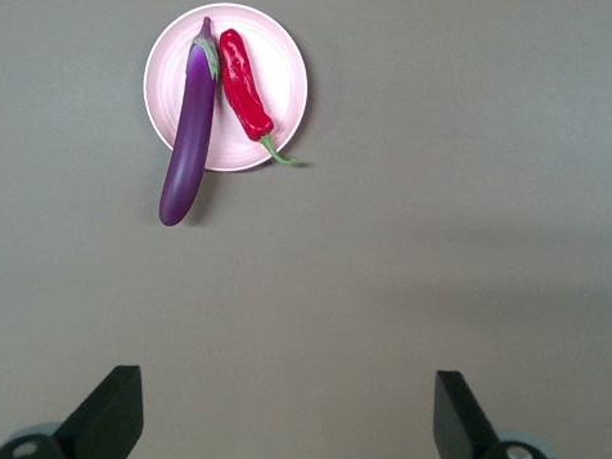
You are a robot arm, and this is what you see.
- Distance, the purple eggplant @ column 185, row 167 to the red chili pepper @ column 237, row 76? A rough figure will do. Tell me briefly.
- Roughly 5 in.
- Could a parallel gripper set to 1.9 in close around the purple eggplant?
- Yes.
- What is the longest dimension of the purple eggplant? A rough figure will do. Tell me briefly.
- Approximately 9 in.
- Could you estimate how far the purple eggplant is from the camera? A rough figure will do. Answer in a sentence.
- I'd estimate 22 in.
